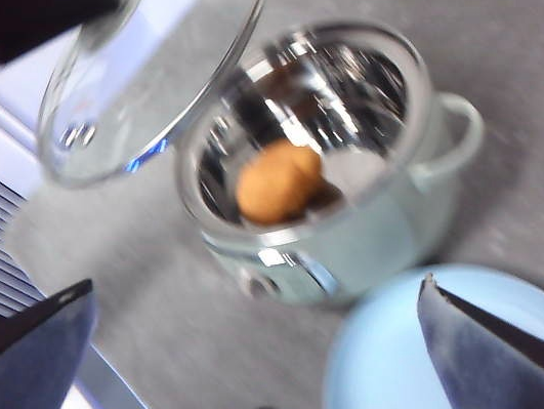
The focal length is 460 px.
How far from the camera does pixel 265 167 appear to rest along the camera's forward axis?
0.424 m

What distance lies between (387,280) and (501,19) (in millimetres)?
352

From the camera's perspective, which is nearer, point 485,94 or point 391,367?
point 391,367

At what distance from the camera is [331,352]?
1.368ft

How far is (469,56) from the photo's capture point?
1.738 feet

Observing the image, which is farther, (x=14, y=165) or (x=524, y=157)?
(x=14, y=165)

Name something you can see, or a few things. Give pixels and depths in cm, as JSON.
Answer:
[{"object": "plate", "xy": [415, 368], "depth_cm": 37.5}, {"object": "steamer", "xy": [333, 163], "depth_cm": 50.7}, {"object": "orange-brown potato", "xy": [276, 182], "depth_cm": 41.6}]

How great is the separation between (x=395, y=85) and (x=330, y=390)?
26.1cm

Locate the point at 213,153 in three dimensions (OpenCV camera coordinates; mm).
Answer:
(-58, -51, 458)

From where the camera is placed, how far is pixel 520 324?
0.357 m

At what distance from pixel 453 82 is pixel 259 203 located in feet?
0.887

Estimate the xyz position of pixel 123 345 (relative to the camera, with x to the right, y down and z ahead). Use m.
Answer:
(-0.171, 0.162, 0.528)

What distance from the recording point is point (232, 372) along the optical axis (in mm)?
449

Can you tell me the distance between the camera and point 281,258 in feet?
1.164

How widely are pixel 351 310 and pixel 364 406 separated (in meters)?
0.084

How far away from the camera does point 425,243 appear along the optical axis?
39.0cm

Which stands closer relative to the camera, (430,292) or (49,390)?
(49,390)

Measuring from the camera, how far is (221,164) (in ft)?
1.504
